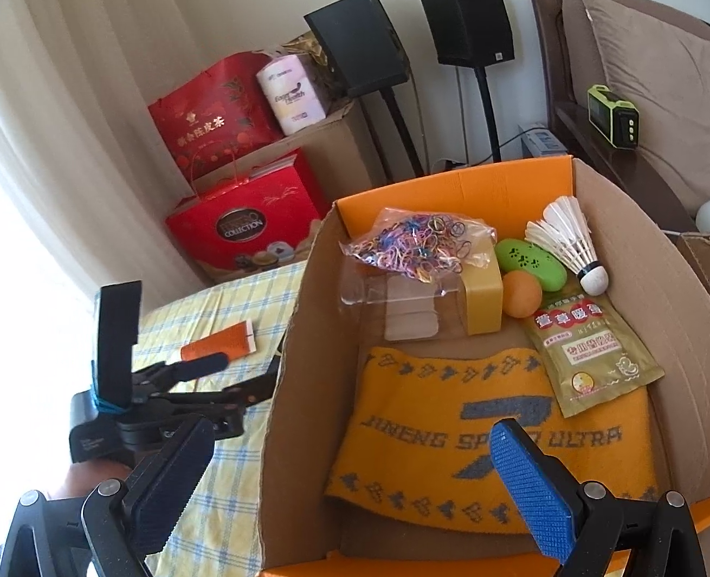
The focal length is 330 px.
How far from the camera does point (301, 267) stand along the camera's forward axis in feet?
1.33

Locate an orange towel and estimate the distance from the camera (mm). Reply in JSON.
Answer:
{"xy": [469, 427], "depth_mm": 195}

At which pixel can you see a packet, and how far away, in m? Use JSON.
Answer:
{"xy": [594, 351], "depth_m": 0.191}

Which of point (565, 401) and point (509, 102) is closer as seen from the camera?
point (565, 401)

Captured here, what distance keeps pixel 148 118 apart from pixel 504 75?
88.7 centimetres

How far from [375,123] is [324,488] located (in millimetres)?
874

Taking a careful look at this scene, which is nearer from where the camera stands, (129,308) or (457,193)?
(129,308)

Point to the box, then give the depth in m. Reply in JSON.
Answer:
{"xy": [296, 395], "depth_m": 0.183}

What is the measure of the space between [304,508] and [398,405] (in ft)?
0.32

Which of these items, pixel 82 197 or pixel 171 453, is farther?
pixel 82 197

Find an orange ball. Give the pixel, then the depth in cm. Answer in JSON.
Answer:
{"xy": [522, 295], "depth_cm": 23.2}

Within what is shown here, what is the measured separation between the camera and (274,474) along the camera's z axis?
144 mm

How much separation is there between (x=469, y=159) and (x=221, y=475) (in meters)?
0.98

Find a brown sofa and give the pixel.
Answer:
(686, 108)

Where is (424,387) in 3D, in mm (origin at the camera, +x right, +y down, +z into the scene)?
(51, 71, 230)

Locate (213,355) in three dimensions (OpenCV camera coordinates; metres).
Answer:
(-0.135, 0.062, 0.292)

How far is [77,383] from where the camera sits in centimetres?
44.2

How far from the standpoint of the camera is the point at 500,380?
20.3 cm

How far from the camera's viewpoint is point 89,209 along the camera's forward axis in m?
0.43

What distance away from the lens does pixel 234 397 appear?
19.6 cm

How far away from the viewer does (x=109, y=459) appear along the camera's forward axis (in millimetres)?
144

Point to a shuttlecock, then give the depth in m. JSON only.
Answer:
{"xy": [572, 243], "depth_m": 0.234}

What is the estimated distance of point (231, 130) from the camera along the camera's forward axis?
0.57 meters
